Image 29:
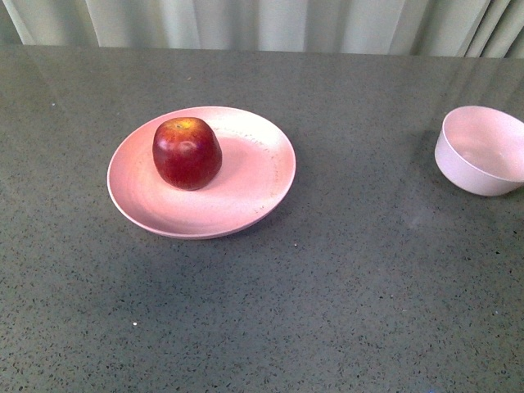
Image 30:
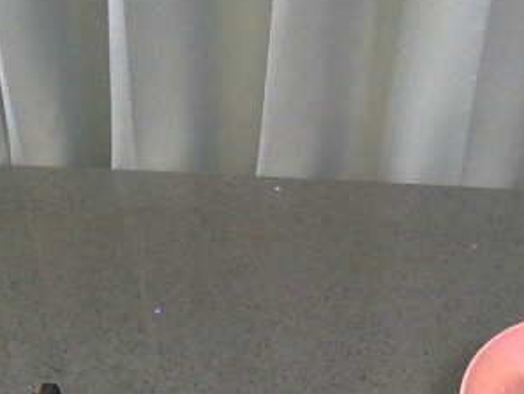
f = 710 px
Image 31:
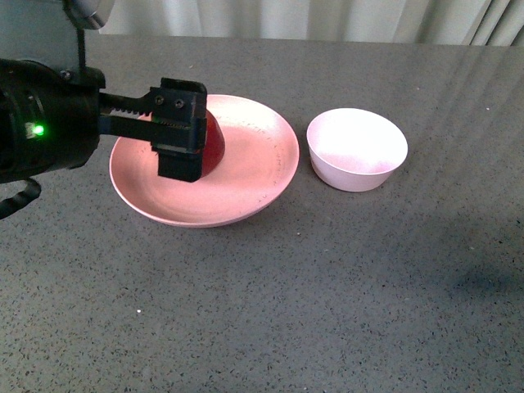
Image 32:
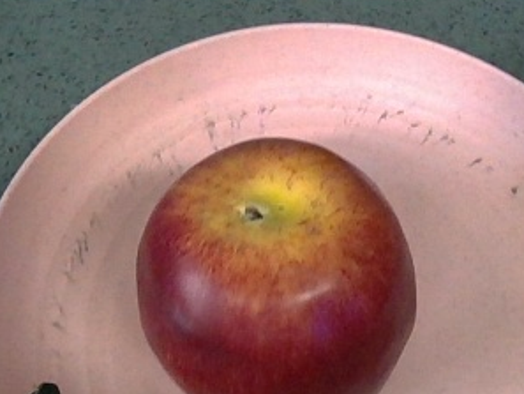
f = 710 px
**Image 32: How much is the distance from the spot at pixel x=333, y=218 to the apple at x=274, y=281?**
2.3 centimetres

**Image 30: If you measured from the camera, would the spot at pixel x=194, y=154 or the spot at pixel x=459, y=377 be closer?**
The spot at pixel x=459, y=377

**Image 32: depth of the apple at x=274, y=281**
16.4 centimetres

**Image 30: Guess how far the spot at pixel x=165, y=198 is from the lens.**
70.6 centimetres

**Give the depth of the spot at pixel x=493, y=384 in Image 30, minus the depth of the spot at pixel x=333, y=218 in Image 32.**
25.7 centimetres

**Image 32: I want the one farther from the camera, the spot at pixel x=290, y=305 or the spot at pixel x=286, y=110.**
The spot at pixel x=286, y=110

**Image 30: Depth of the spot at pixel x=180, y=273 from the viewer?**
57.7 centimetres

